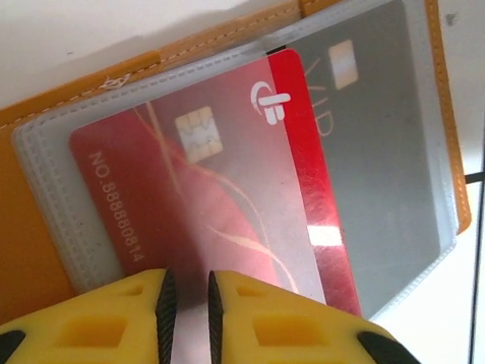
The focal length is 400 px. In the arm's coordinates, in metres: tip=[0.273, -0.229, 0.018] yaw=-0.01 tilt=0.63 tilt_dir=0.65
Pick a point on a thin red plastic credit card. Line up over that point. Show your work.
Thin red plastic credit card: pixel (196, 190)
Going straight down, the gripper lands at: (190, 288)
Gap right in the picture ≈ 0.001 m
Gap up in the picture ≈ 0.024 m
Picture right, in the arm's axes = (cos(yaw), sin(yaw)) = (cos(-0.01), sin(-0.01)) = (1.000, -0.010)
Picture up, in the arm's axes = (-sin(yaw), cos(yaw)) = (0.010, 1.000)
Move = gap right × picture right + gap up × picture up = 0.001 × (1.000, -0.010) + 0.024 × (0.010, 1.000) = (0.001, 0.024) m
New position = tip + move = (0.273, -0.229) + (0.001, 0.024) = (0.274, -0.205) m
Distance to move = √(0.001² + 0.024²) = 0.024 m
Lined up before moving (within 0.02 m)? 0.024 ≥ 0.02, so no
